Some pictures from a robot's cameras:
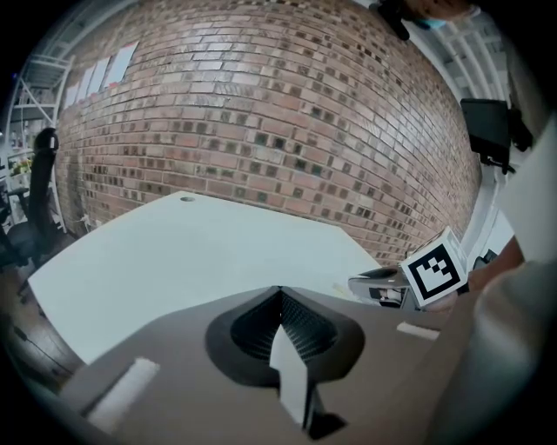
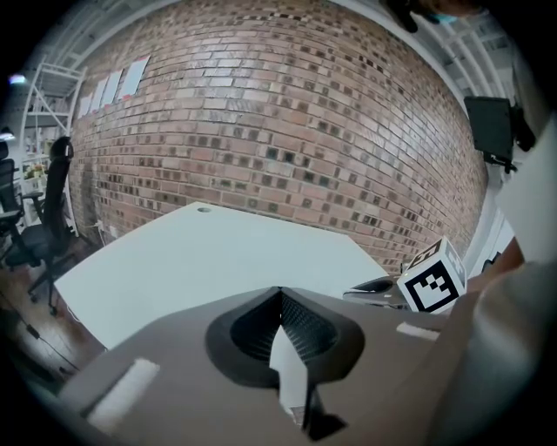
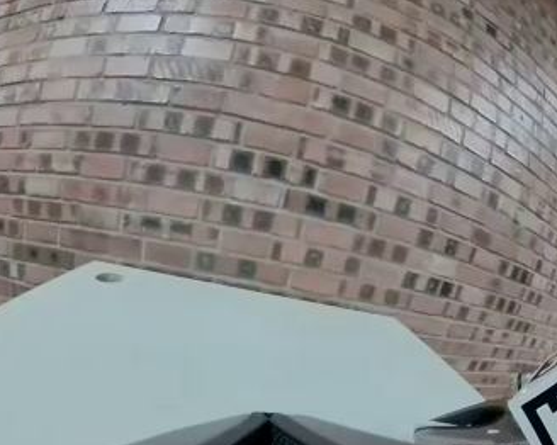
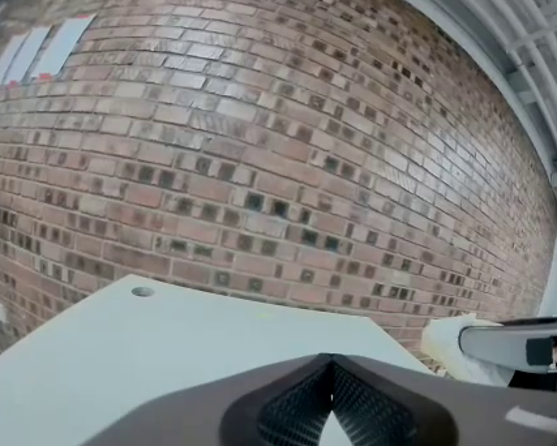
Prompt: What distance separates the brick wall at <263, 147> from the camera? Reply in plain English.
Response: 57.8 centimetres from the camera.

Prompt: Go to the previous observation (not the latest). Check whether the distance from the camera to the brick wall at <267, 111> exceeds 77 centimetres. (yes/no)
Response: No.

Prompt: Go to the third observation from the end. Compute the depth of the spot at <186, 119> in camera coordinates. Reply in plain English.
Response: The camera is 44.5 centimetres from the spot at <186, 119>.

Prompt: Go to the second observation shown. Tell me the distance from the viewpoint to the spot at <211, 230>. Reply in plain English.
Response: Depth: 37.3 centimetres.

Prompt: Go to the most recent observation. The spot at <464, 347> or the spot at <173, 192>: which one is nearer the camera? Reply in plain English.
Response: I'd say the spot at <464, 347>.

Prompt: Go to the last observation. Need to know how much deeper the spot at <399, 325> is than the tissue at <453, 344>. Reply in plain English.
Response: About 54.2 centimetres.

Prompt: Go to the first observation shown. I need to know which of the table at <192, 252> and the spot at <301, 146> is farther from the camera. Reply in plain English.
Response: The spot at <301, 146>, by depth.

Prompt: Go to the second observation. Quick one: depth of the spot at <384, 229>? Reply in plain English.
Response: 68.0 centimetres or so.

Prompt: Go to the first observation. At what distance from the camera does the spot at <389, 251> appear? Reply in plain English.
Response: 79.5 centimetres or so.

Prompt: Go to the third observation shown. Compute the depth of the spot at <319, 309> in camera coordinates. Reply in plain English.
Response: Estimated at 56.3 centimetres.

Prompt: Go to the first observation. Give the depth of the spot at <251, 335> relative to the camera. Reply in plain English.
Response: The depth is 6.6 centimetres.

